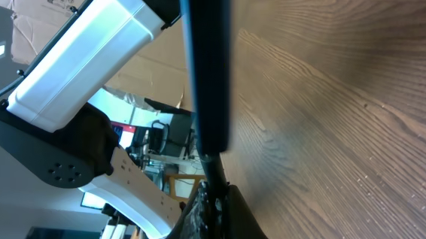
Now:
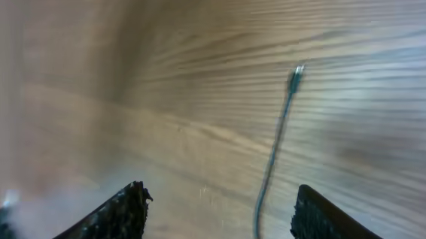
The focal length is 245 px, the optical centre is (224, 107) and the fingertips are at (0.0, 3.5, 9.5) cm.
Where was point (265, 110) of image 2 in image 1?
out of view
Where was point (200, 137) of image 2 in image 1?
[388, 123]
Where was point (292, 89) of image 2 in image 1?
out of view
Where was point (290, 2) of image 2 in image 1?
out of view
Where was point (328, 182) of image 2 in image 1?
out of view
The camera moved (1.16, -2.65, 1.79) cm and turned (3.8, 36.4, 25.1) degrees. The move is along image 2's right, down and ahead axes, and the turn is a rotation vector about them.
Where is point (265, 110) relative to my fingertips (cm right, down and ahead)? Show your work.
Same point in image 1: out of view, so can't triangulate
Depth ~ 27.7 cm
Right of the camera = (x - centre x) * depth / focal length = (265 - 224) * 27.7 / 245 = 4.6 cm
Down from the camera = (y - centre y) * depth / focal length = (110 - 107) * 27.7 / 245 = 0.3 cm
From the fingertips = (right, down, depth) - fingertips = (4.6, 0.3, 27.7) - (0.0, 3.5, 9.5) = (4.6, -3.2, 18.2) cm
If I closed now, would that point be between the fingertips? no
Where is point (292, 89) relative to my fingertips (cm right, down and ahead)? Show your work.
Same point in image 1: out of view, so can't triangulate
Depth ~ 25.9 cm
Right of the camera ~ 7.3 cm
Down from the camera ~ -1.8 cm
From the fingertips = (right, down, depth) - fingertips = (7.3, -1.8, 25.9) - (0.0, 3.5, 9.5) = (7.3, -5.3, 16.4) cm
If I closed now, would that point be between the fingertips? no
